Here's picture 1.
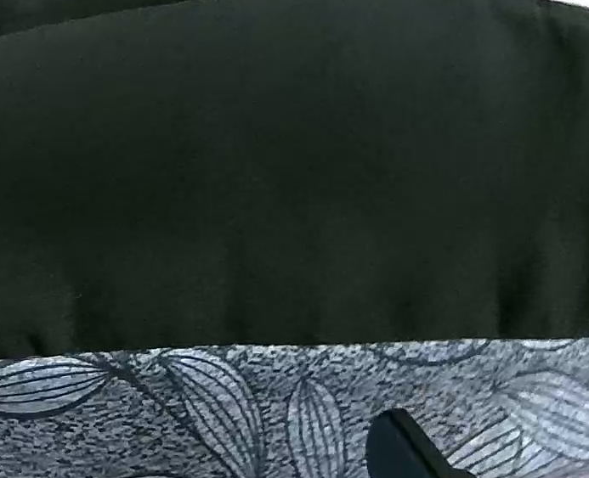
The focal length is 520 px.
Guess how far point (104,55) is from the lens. 14.1 cm
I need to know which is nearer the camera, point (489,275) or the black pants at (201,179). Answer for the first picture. the black pants at (201,179)
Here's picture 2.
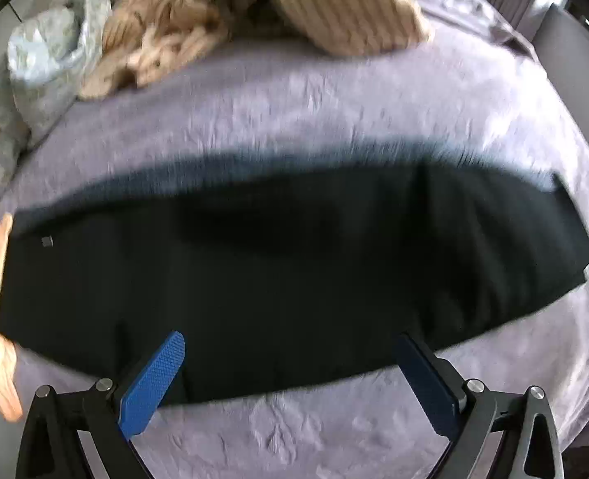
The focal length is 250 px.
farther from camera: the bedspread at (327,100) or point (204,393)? the bedspread at (327,100)
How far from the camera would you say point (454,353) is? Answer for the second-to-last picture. 16.8 cm
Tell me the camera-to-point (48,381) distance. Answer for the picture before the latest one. 14.2 cm
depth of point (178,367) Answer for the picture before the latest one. 15.2 cm
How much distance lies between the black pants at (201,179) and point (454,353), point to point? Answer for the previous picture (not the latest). 10.0 cm
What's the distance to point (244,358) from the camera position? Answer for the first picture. 15.7 cm
